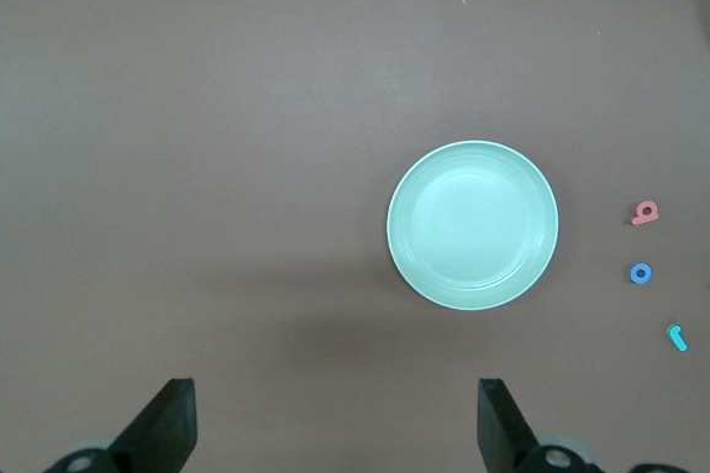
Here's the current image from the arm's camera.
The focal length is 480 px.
Only counting the approach direction, the pale mint-green plate @ (472, 220) is forward of the fingertip plane by 16.1 inches.
In the gripper frame, the vertical correction needed to align with the pale mint-green plate @ (472, 220) is 0.5 inches up.
For the fingers to line up with the pale mint-green plate @ (472, 220), the hand should shift 5.3 inches to the right.
